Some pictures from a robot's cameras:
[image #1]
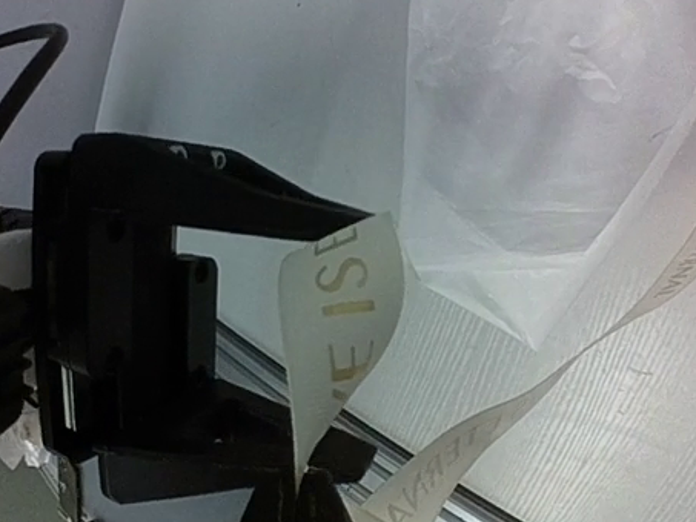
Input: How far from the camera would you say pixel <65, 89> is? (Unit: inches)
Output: 25.3 in
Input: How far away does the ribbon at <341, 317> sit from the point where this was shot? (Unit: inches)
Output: 4.0 in
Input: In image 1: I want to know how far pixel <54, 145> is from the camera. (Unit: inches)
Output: 26.3 in
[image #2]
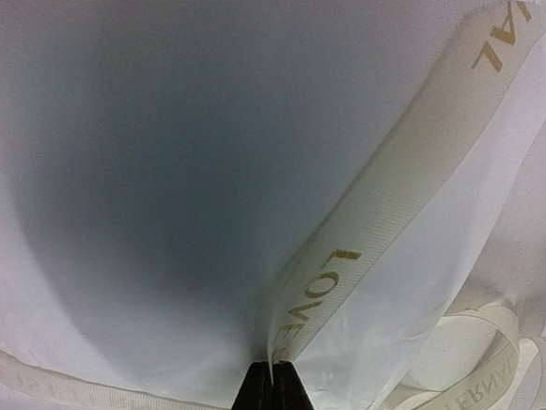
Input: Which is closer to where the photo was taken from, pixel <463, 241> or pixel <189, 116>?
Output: Pixel <189, 116>
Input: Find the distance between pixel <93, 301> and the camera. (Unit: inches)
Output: 3.1 in
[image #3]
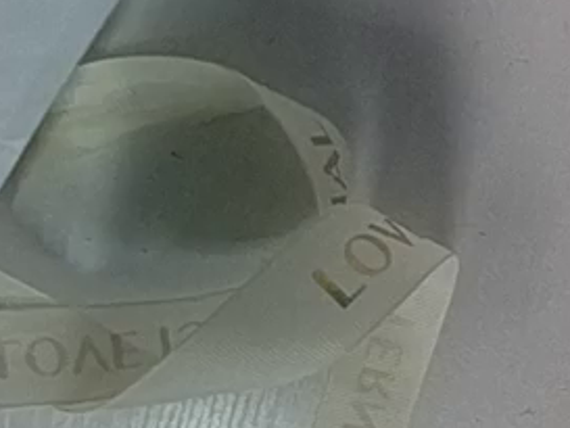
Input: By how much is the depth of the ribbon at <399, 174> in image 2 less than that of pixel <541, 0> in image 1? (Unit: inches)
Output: 8.2 in
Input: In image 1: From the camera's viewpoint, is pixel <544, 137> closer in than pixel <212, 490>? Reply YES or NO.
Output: NO
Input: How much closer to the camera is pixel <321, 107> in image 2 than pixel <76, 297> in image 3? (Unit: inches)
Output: 4.2 in
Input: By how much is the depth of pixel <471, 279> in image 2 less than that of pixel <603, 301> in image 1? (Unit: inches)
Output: 8.4 in
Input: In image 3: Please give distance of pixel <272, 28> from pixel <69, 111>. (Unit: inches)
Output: 2.2 in
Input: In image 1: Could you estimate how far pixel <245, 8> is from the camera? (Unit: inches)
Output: 19.5 in
